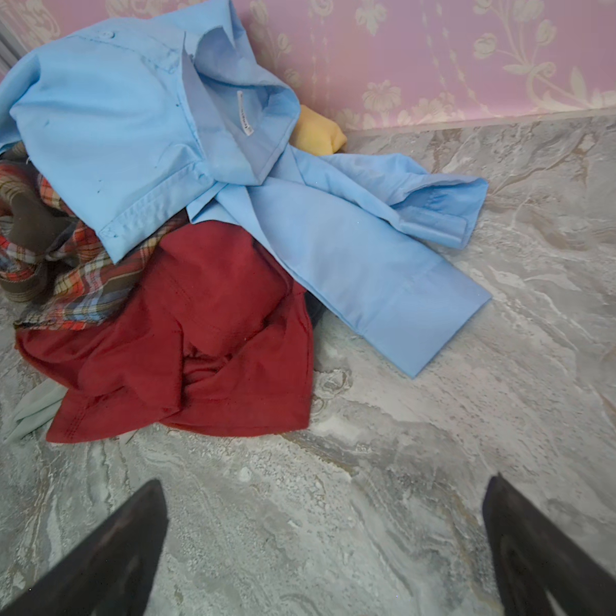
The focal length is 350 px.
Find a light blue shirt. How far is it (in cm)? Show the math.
Pixel: (146, 110)
Opposite edges: (29, 53), (488, 299)
Size in the image = sqrt((488 - 29)^2 + (299 - 53)^2) = 521 px
True size ≈ 45.1 cm
Depth = focal length * true size / size in the image = 350 * 45.1 / 521 = 30.3 cm
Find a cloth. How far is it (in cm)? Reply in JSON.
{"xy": [200, 362], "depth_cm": 32.2}
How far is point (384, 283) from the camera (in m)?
0.30
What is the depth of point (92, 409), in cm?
34.1
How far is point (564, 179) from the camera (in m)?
0.32
